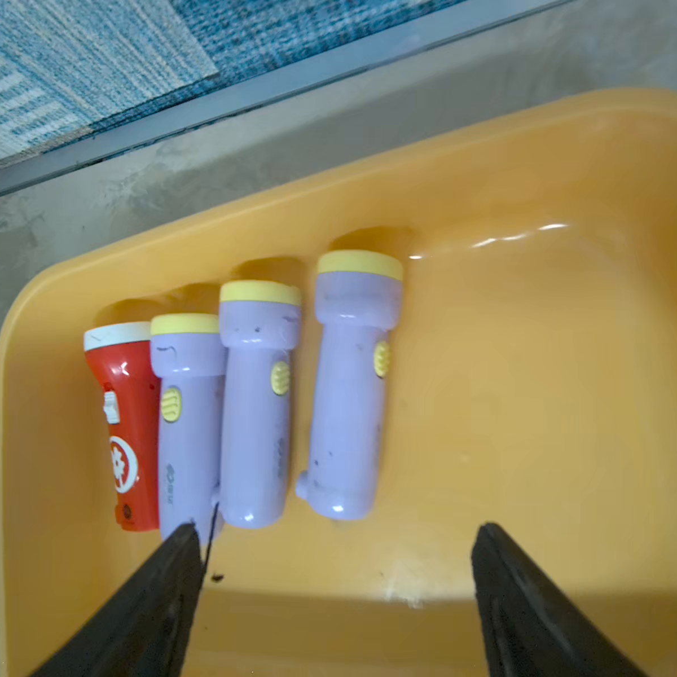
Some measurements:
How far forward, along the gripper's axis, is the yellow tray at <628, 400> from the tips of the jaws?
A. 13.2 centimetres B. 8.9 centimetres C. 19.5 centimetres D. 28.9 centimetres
B
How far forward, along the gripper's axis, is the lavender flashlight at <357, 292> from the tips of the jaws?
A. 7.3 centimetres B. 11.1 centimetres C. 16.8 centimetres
B
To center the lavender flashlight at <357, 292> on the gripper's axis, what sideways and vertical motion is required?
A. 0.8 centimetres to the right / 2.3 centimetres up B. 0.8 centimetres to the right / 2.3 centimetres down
A
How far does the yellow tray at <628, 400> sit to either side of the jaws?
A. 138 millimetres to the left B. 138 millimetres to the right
B
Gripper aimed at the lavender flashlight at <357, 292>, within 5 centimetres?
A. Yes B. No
A
